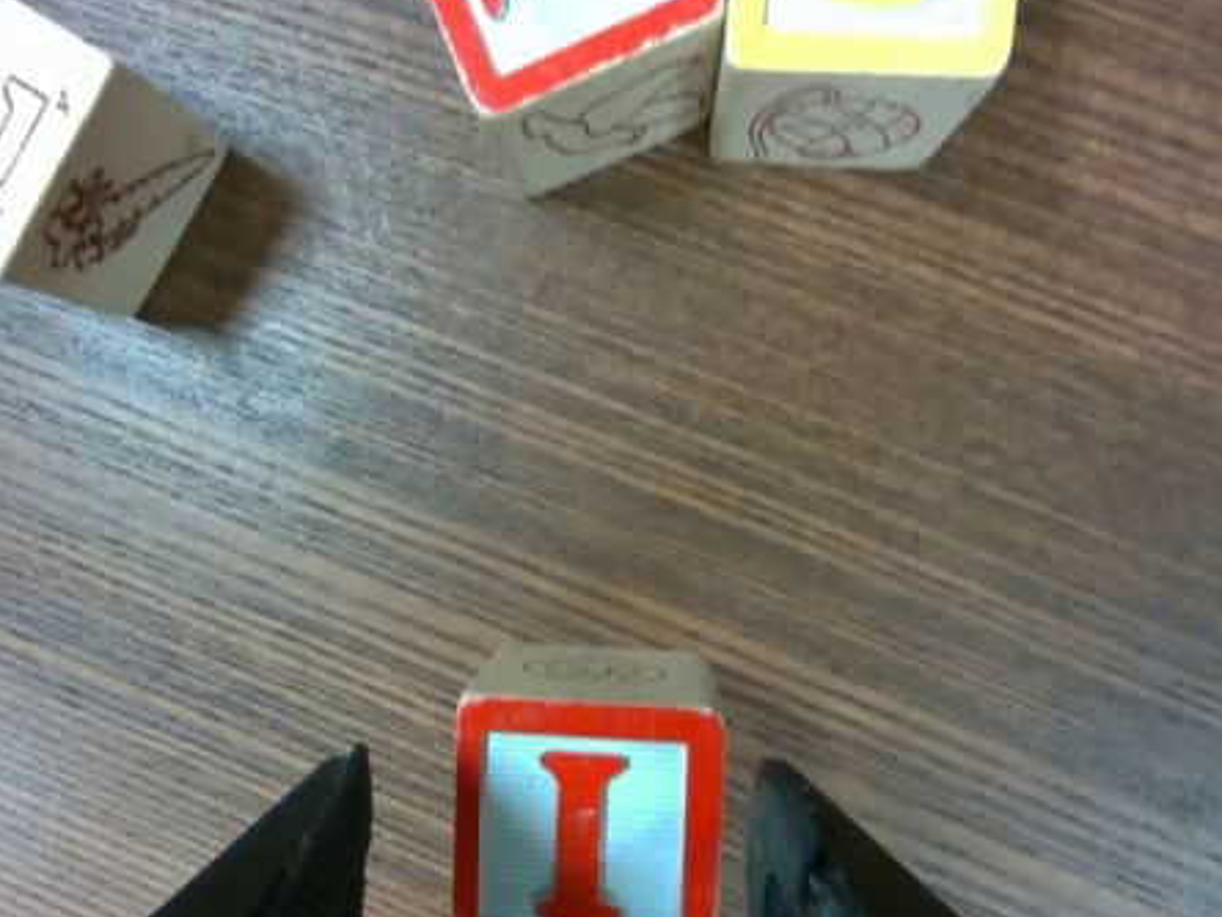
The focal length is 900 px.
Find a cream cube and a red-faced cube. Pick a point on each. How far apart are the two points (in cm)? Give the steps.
Cream cube: pixel (6, 136), depth ≈ 10.4 cm
Red-faced cube: pixel (587, 722), depth ≈ 9.1 cm
Gap across the image ≈ 9.4 cm
Depth gap = 10.4 - 9.1 = 1.3 cm
Total distance = √(gap across the image² + depth gap²) = √(9.4² + 1.3²) = 9.5 cm
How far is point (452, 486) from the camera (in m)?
0.130
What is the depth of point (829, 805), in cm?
8.1
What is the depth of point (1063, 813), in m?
0.121
